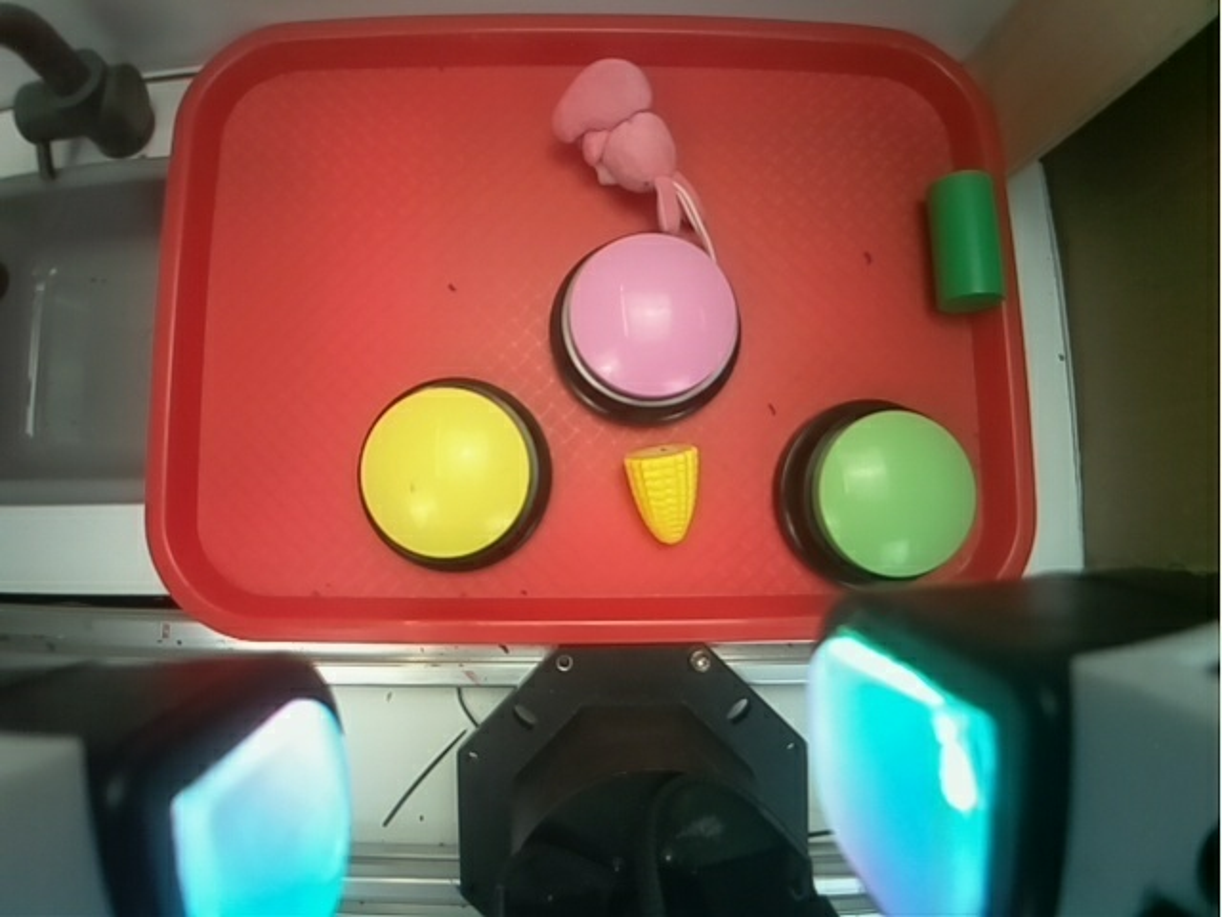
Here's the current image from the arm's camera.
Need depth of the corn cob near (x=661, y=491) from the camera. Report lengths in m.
Roughly 0.268 m from the viewpoint.
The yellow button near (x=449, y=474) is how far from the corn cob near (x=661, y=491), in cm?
It's about 8.9 cm.
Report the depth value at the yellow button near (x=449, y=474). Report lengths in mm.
257 mm, roughly.
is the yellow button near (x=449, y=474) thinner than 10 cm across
Yes
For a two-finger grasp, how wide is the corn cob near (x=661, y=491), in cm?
Maybe 2.7 cm.
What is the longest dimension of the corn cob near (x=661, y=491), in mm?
I make the corn cob near (x=661, y=491) about 43 mm.
